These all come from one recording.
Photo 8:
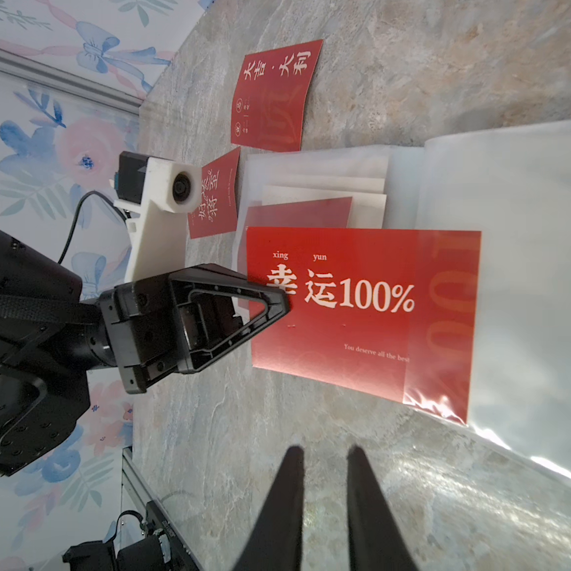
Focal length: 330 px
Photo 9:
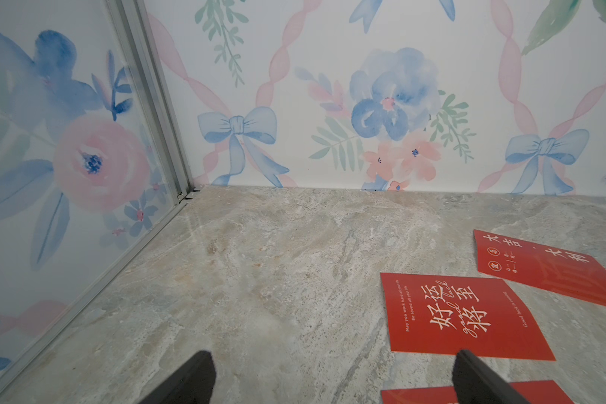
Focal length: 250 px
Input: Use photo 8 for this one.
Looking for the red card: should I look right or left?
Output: Right.
